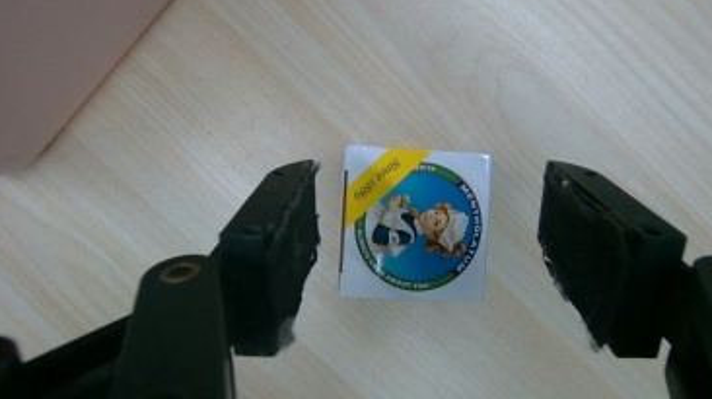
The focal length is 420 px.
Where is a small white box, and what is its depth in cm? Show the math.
Location: (417, 189)
Endpoints: (411, 299), (418, 151)
Apparent size = √((418 - 411)² + (299 - 151)²) = 148 px
Actual size ≈ 4.4 cm
Distance from the camera = focal length × actual size / apparent size = 420 × 4.4 / 148 = 12.5 cm
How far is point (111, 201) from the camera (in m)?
0.18
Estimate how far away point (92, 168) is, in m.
0.18
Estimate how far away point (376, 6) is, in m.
0.18
